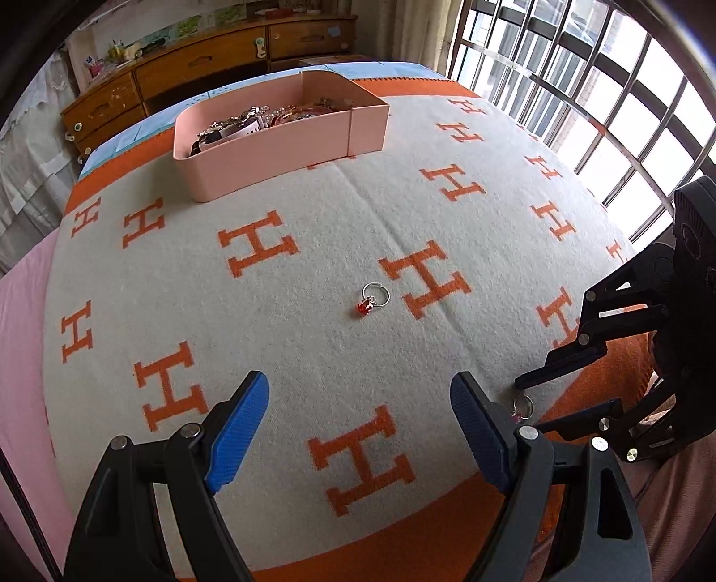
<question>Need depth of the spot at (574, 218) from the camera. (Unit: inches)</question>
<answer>The spot at (574, 218) sits about 8.8 inches away.</answer>
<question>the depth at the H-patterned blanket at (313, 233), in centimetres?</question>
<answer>17.9 centimetres or so.</answer>
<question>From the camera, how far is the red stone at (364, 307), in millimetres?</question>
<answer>The depth is 153 millimetres.</answer>
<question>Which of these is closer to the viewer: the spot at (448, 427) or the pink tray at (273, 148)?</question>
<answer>It looks like the spot at (448, 427) is nearer.</answer>
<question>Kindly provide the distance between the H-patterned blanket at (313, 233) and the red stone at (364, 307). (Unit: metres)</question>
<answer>0.065 metres</answer>
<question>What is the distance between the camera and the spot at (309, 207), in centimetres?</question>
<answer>The spot at (309, 207) sits about 18.9 centimetres away.</answer>
